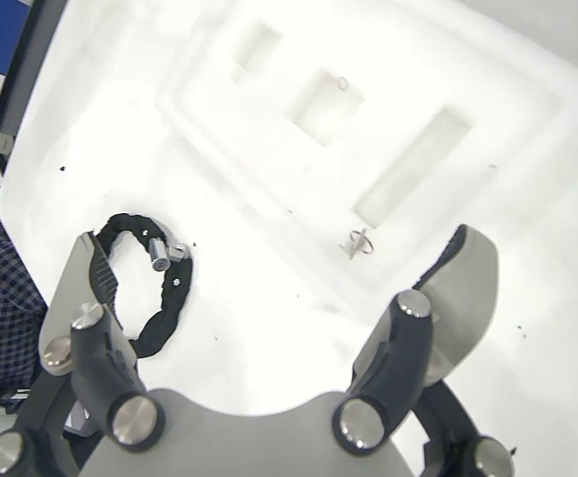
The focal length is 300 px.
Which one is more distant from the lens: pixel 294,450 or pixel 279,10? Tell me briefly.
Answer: Pixel 279,10 is the more distant one.
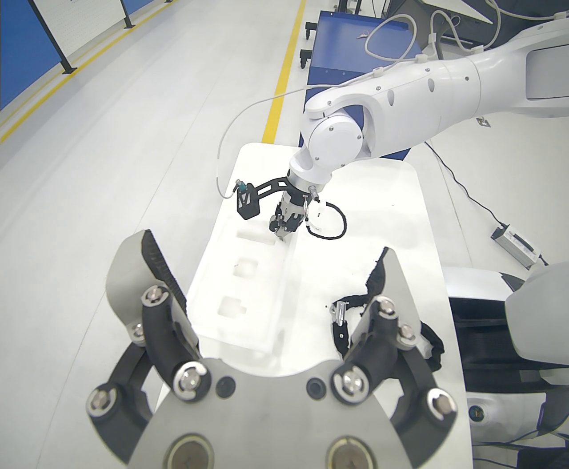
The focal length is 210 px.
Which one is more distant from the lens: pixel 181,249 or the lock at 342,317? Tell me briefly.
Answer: Pixel 181,249 is the more distant one.
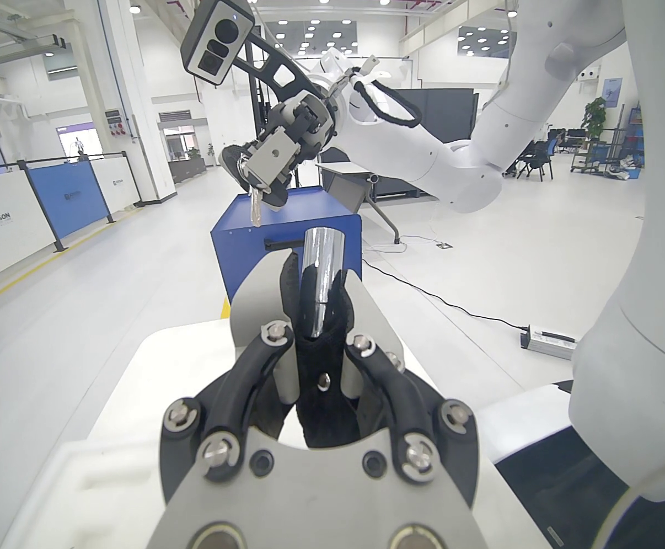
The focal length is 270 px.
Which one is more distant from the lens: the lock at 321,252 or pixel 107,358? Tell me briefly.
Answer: Pixel 107,358 is the more distant one.
